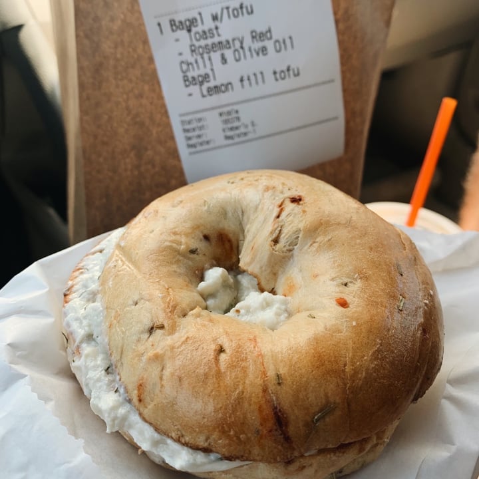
Question: The white cup at (421, 219) or the surface at (425, 121): which one is nearer the camera?
Options: the surface at (425, 121) | the white cup at (421, 219)
Answer: the white cup at (421, 219)

Question: The orange straw at (431, 157) is how far from the white cup at (421, 219)?
Options: 3.0 cm | 12.3 cm | 1.5 cm | 6.1 cm
Answer: 6.1 cm

Question: What distance is there between the surface at (289, 338) and the surface at (425, 121)?
Options: 34.6 cm | 59.6 cm | 102.8 cm
Answer: 34.6 cm

Question: What's the depth to the surface at (289, 338)?
Options: 20.8 cm | 38.9 cm | 73.0 cm | 136.9 cm
Answer: 38.9 cm

Question: What distance is the orange straw at (431, 157) from the camera at?
Options: 35.7 cm | 53.1 cm
Answer: 53.1 cm

Question: Measure the surface at (138, 334) to the surface at (272, 116), straight line.
Options: 19.8 cm | 37.6 cm
Answer: 19.8 cm

Question: what depth is the surface at (138, 334) at
Options: 109.0 cm | 39.5 cm | 65.6 cm
Answer: 39.5 cm

Question: If I'm looking through this camera, how far away is the surface at (272, 116)?
Options: 32.5 cm | 54.0 cm
Answer: 54.0 cm

